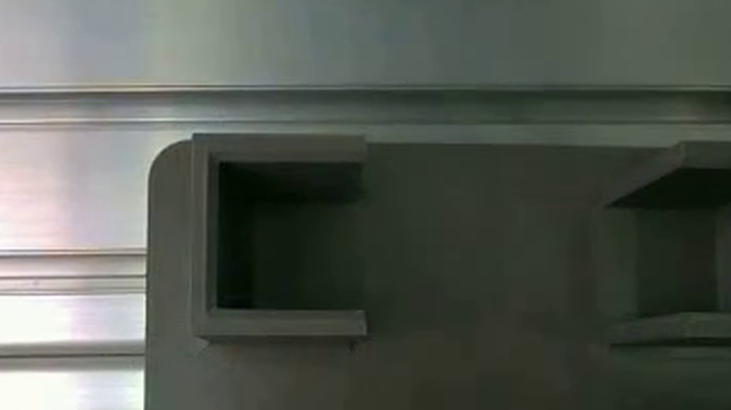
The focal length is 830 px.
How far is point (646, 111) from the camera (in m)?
0.204
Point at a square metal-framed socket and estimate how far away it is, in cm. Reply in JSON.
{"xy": [275, 273], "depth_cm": 19.3}
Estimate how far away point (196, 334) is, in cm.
15.3
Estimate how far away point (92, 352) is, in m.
0.197
